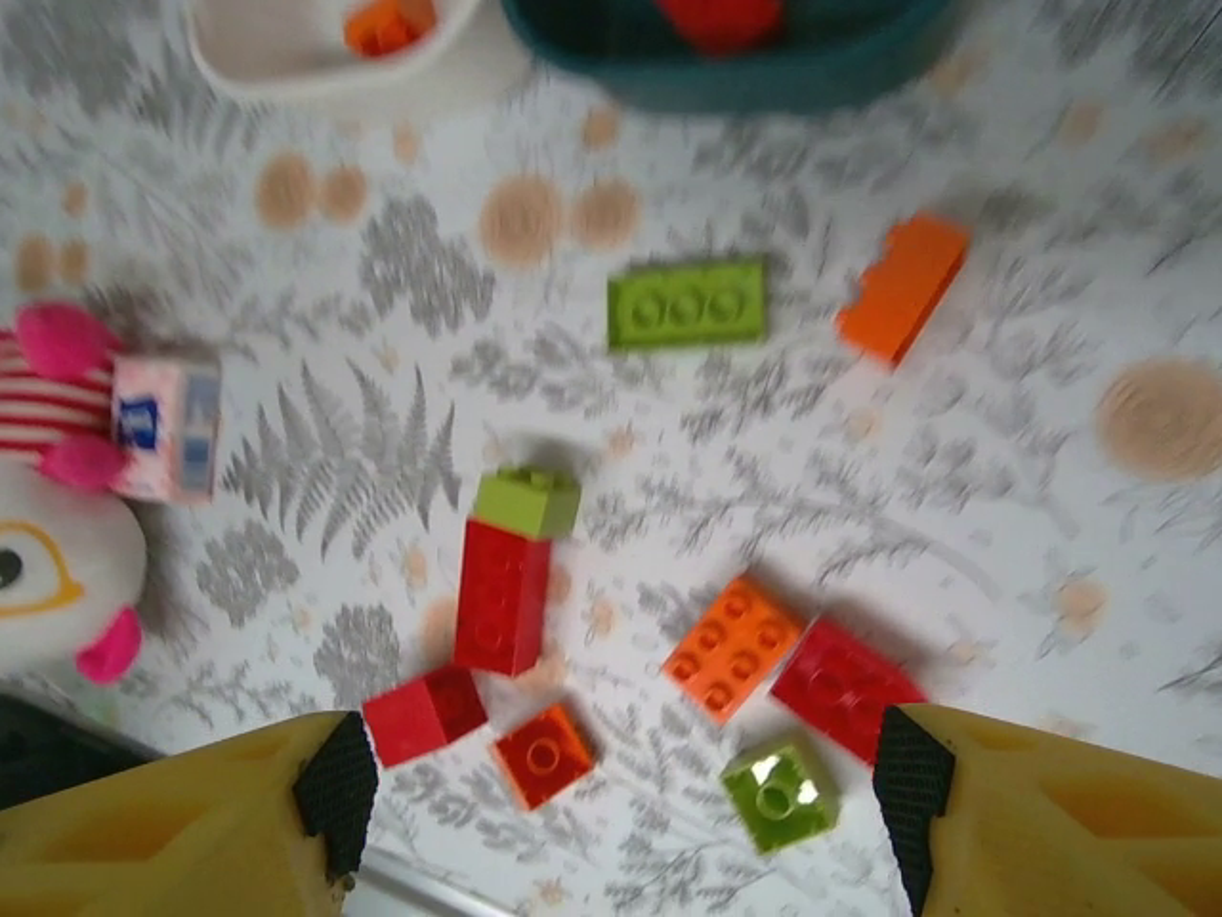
### If the image were rotated by 180 degrees, would the small lime-green plastic brick at (524, 501) lie to the right or left of the orange brick at (745, 631)?
(A) right
(B) left
A

### Cropping away the lower part of the picture bit by bit, which of the green brick at (707, 304) or the orange brick at (745, 631) is the last to remain?
(A) the green brick
(B) the orange brick
A

### Which of the small lime-green plastic brick at (524, 501) or the green brick at (707, 304) leaves more empty space between itself and the top of the image?
(A) the green brick
(B) the small lime-green plastic brick
B

### An arm moving in from the image's right side grabs the first object it reaches horizontally. Which is it, the orange brick at (745, 631) or the small lime-green plastic brick at (524, 501)?
(A) the orange brick
(B) the small lime-green plastic brick
A

